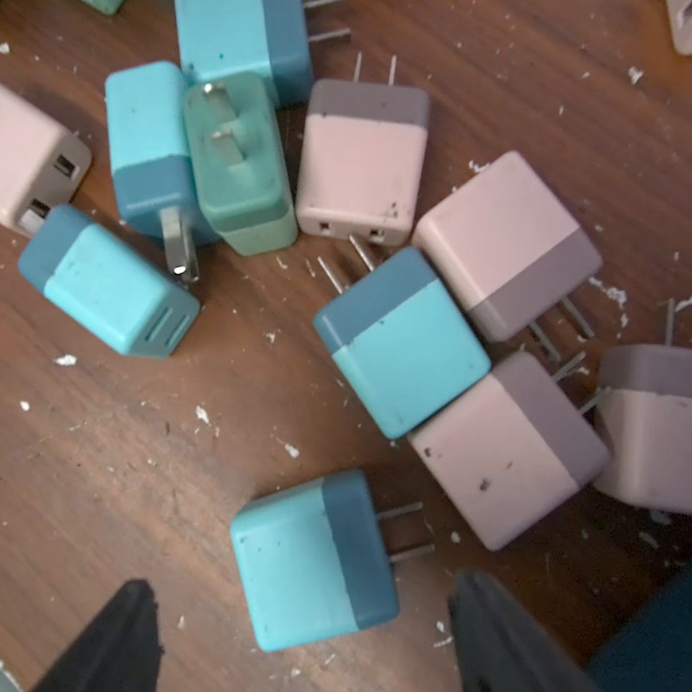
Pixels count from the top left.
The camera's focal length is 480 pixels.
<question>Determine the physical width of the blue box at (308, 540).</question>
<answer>about 48 millimetres</answer>
